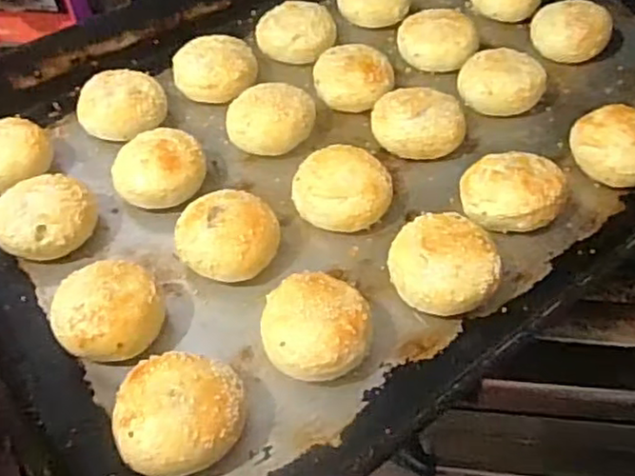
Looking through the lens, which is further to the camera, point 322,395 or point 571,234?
point 571,234

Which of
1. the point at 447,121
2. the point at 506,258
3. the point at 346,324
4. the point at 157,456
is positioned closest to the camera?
the point at 157,456

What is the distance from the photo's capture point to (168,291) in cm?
39.3

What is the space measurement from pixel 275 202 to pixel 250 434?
0.541 ft

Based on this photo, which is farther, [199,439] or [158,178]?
[158,178]

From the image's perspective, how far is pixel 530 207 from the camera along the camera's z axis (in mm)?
391

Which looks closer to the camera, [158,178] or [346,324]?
[346,324]

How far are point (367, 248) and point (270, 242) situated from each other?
61 mm

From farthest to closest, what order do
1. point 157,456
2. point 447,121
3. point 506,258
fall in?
point 447,121, point 506,258, point 157,456

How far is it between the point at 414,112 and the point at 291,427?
0.229 metres

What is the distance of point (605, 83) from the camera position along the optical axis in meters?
0.508

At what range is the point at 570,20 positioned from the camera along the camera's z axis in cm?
51.1

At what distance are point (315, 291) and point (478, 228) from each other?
102 mm

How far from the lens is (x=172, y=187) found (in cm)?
42.2

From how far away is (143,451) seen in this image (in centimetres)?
29.7

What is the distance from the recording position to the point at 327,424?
330 millimetres

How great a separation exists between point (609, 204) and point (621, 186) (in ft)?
0.044

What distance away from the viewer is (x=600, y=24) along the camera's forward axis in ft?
1.681

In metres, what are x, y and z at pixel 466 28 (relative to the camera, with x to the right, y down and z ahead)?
(0.118, -0.165, 0.519)

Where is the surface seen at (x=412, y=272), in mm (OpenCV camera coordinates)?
(52, 19, 363)

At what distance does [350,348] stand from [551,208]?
0.158 m

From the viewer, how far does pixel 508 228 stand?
39.7 cm

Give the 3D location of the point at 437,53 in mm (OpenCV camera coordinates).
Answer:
(94, -145, 518)
